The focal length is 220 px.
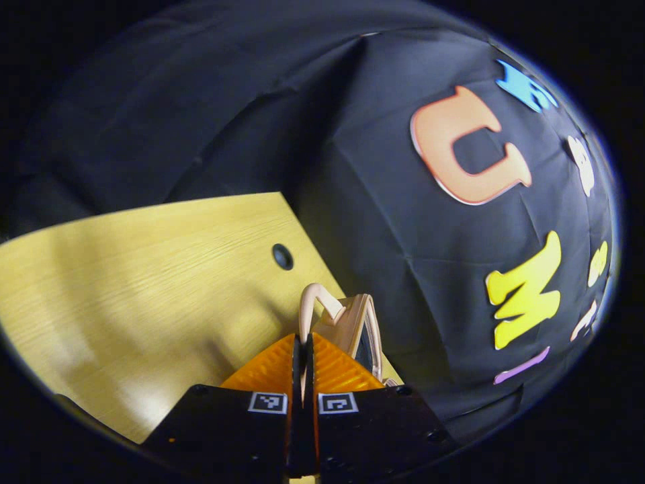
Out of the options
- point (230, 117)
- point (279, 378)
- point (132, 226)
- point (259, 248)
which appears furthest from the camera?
point (230, 117)

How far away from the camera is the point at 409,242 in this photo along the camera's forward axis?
425 mm

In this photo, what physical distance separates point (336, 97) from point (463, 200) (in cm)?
36.5

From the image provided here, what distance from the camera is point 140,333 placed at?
105mm

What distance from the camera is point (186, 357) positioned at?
13.0 centimetres

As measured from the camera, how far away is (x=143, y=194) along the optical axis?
1.310ft

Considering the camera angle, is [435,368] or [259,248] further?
[435,368]

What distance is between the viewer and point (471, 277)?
40.5 cm

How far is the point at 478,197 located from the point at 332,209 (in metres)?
0.328

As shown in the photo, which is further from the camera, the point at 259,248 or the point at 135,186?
the point at 135,186

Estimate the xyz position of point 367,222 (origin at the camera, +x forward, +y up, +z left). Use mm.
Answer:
(438, 47, -94)

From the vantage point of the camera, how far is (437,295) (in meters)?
0.438

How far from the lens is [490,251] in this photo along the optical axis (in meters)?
0.379

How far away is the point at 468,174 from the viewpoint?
0.353m

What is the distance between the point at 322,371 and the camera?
0.089 meters

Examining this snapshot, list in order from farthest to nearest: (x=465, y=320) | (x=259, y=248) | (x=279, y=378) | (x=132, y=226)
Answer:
(x=465, y=320)
(x=259, y=248)
(x=132, y=226)
(x=279, y=378)

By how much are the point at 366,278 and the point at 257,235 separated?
278 millimetres

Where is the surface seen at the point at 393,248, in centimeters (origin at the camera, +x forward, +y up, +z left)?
(43.8, -1.5, -15.2)

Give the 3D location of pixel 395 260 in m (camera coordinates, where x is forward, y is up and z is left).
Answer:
(0.445, -0.045, -0.160)

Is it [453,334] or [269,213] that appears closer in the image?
[269,213]

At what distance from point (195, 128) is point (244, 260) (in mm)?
364

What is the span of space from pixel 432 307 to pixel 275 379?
481 mm

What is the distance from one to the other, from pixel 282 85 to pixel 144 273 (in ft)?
1.555
